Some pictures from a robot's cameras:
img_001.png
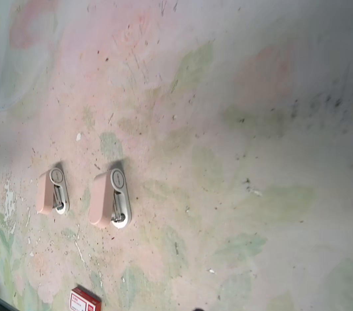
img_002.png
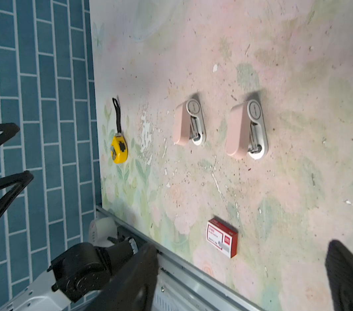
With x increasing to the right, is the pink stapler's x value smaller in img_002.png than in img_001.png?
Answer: no
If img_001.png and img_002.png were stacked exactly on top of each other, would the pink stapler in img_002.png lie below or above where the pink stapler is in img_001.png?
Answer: above
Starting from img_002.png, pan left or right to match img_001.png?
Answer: right
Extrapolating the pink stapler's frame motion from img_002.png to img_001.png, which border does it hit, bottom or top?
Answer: bottom
